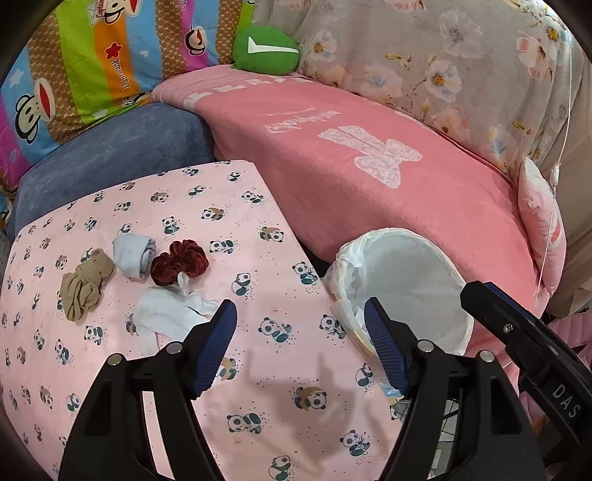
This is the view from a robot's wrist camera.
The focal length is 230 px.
Input: Of the spot at pixel (483, 184) and the dark red velvety scrunchie at (180, 262), which sits deeper in the scene?
Output: The spot at pixel (483, 184)
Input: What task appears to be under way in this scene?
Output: Apparently picking up or tidying small fabric items
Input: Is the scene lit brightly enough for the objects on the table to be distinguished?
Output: Yes, the scene is evenly and brightly lit, and the objects on the table are clearly distinguishable.
Input: what depth is the soft cloth cover at (289, 281) at
Output: 287 millimetres
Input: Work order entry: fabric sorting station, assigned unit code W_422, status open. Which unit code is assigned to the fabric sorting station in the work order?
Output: W_422
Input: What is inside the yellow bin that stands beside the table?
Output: The bin beside the table is white rather than yellow, and it appears to be empty.
